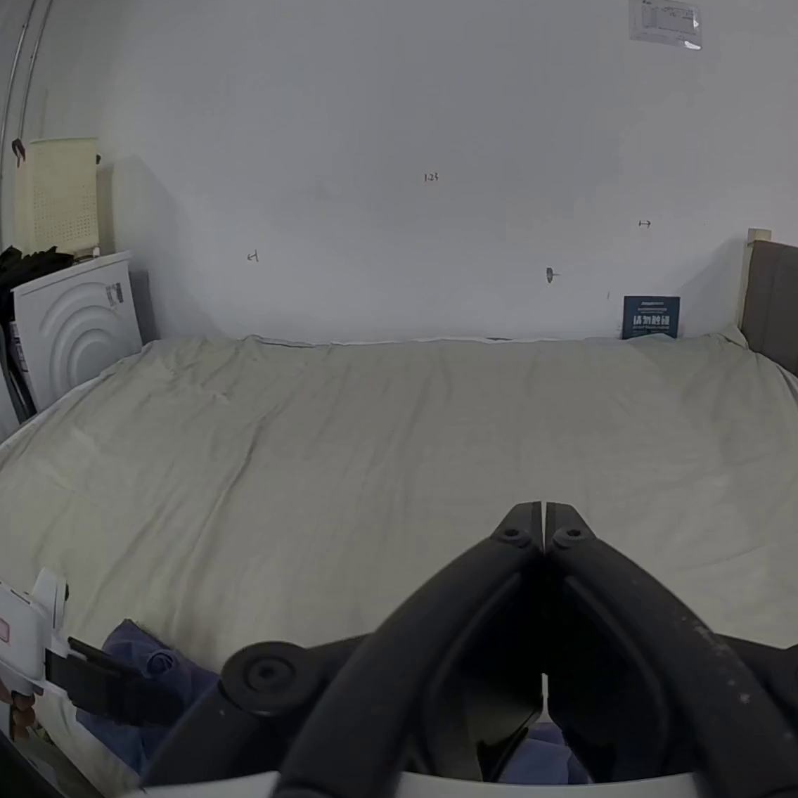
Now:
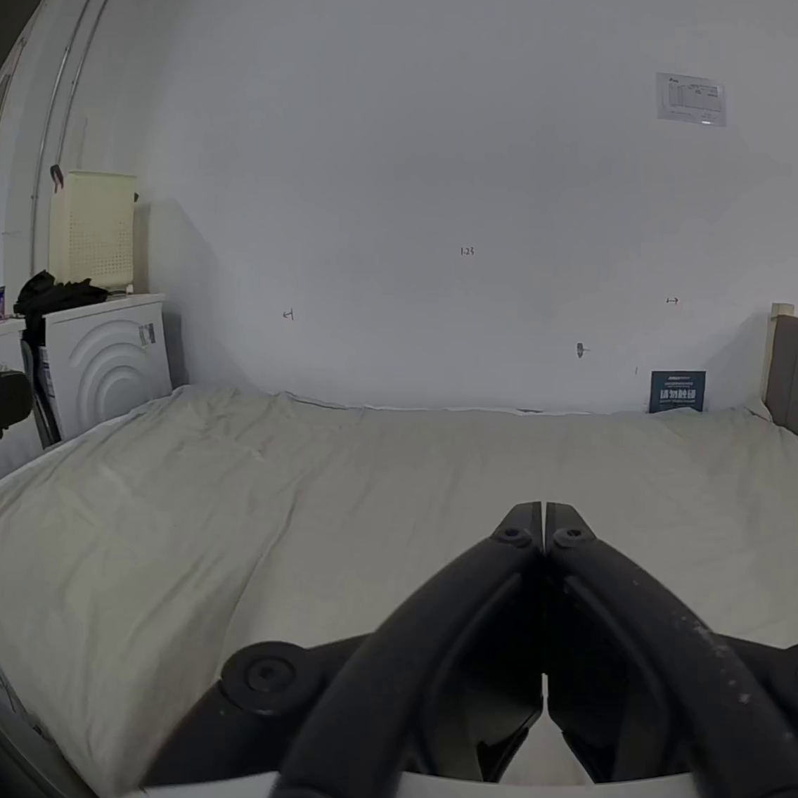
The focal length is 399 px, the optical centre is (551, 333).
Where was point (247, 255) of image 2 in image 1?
[209, 201]
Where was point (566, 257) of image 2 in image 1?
[533, 180]
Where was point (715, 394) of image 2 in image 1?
[689, 320]
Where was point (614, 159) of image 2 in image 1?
[583, 80]
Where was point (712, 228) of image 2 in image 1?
[686, 151]
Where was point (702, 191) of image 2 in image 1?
[675, 113]
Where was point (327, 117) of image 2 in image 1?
[286, 52]
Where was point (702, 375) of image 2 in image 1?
[676, 301]
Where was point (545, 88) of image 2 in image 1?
[511, 11]
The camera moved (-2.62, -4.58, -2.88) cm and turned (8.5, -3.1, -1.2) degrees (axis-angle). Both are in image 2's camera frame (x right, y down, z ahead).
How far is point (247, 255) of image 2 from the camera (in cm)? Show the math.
Match in image 1: (209, 201)
Lens distortion: too large to triangulate
Depth by eye ≈ 114.4 cm
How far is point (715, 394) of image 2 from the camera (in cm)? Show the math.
Match in image 1: (689, 320)
Lens distortion: too large to triangulate
Depth by eye ≈ 120.9 cm
